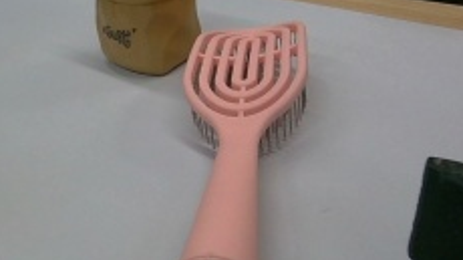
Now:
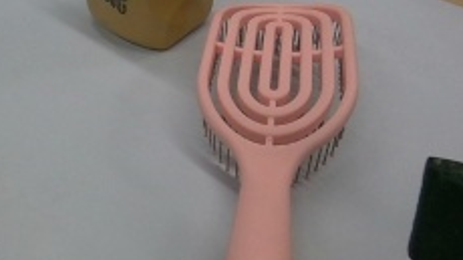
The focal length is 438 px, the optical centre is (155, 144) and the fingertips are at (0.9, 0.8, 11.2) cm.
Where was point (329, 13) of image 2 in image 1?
[289, 26]
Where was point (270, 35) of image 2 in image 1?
[242, 46]
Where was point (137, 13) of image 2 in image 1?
[139, 45]
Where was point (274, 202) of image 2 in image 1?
[244, 155]
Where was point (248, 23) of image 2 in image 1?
[225, 40]
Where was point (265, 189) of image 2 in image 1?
[237, 146]
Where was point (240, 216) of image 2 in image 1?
[216, 169]
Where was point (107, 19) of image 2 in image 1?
[117, 55]
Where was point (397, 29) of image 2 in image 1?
[359, 42]
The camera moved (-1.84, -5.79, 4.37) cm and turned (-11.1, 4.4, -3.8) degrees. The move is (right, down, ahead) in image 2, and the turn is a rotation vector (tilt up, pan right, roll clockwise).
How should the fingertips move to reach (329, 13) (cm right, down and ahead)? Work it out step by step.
Same point in image 1: (289, 26)
Lens distortion: small
Without the rotation = (289, 26) rotated by (11.1, -4.4, 3.8) degrees = (272, -59)
Parallax in y = -59 − 13 = -72 px
Pixels from centre = -59 − 144 = -203 px
Depth = (focal length × move down − pixels from centre × move ahead) ÷ parallax = (438 × (-5.79) − (-203) × 4.37) ÷ (-72) = (-2536.02 − (-887.11)) ÷ (-72) = -1648.91 ÷ (-72) = 22.9 cm
Right of the camera = (x − centre x) × depth ÷ focal length = (329 − 155) × 22.9 ÷ 438 = 9.1 cm
Down from the camera = (y − centre y) × depth ÷ focal length = (13 − 144) × 22.9 ÷ 438 = -6.8 cm
Offset = (right, down, depth) − fingertips = (9.1, -6.8, 22.9) − (0.9, 0.8, 11.2) = (8.2, -7.6, 11.7) cm
Would closing now pinch that exact spot? no
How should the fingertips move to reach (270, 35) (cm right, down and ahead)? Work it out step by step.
Same point in image 1: (242, 46)
Lens distortion: small
Without the rotation = (242, 46) rotated by (11.1, -4.4, 3.8) degrees = (221, -41)
Parallax in y = -41 − 35 = -76 px
Pixels from centre = -41 − 144 = -185 px
Depth = (focal length × move down − pixels from centre × move ahead) ÷ parallax = (438 × (-5.79) − (-185) × 4.37) ÷ (-76) = (-2536.02 − (-808.45)) ÷ (-76) = -1727.57 ÷ (-76) = 22.7 cm
Right of the camera = (x − centre x) × depth ÷ focal length = (270 − 155) × 22.7 ÷ 438 = 6.0 cm
Down from the camera = (y − centre y) × depth ÷ focal length = (35 − 144) × 22.7 ÷ 438 = -5.6 cm
Offset = (right, down, depth) − fingertips = (6.0, -5.6, 22.7) − (0.9, 0.8, 11.2) = (5.1, -6.4, 11.5) cm
Would closing now pinch that exact spot? no
